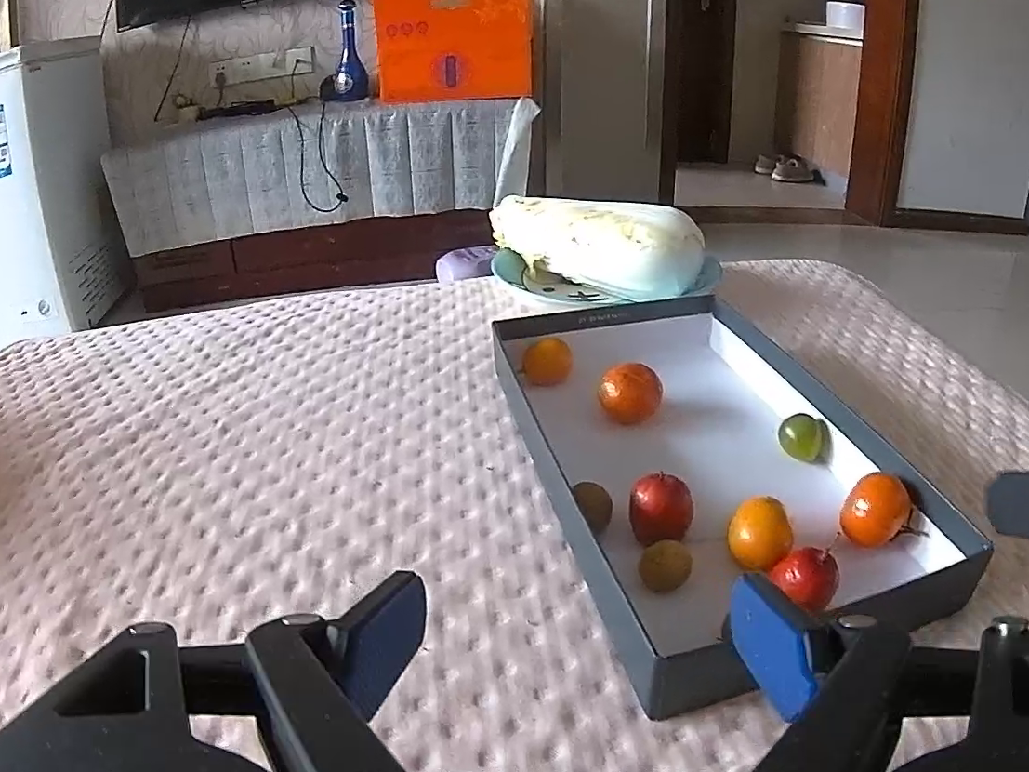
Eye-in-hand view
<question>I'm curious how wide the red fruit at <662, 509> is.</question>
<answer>That'd be about 31 millimetres.</answer>
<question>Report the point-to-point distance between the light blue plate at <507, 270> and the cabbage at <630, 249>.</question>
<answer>Around 119 millimetres.</answer>
